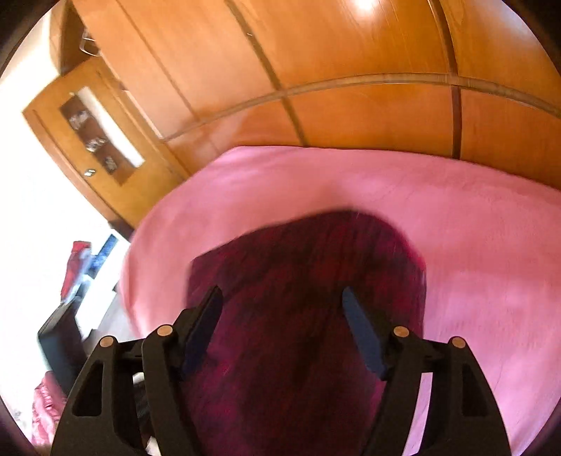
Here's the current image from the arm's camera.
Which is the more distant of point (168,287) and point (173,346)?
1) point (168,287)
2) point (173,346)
1)

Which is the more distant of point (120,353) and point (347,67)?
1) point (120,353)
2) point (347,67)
2)

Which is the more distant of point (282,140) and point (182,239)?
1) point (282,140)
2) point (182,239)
1)

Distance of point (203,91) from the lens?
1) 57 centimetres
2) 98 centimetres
1)

